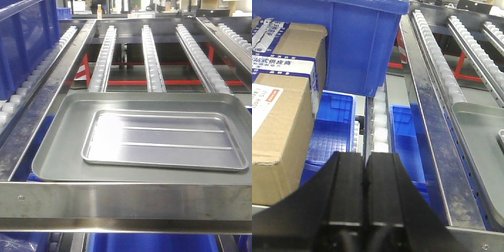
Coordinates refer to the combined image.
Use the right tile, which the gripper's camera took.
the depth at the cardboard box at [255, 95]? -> 25.9 centimetres
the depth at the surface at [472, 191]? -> 32.4 centimetres
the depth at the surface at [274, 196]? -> 23.9 centimetres
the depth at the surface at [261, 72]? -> 28.4 centimetres
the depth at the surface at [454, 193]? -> 32.7 centimetres
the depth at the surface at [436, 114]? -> 42.6 centimetres
